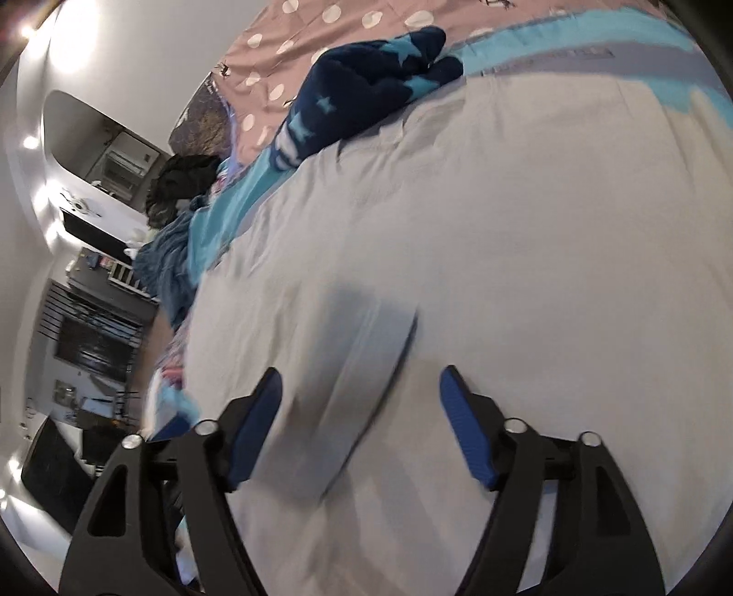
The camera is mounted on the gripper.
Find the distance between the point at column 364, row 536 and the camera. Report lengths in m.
0.106

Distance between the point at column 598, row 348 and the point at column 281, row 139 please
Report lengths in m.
0.471

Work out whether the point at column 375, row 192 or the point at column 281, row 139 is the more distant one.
point at column 281, row 139

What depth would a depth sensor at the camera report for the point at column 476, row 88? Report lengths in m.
0.177

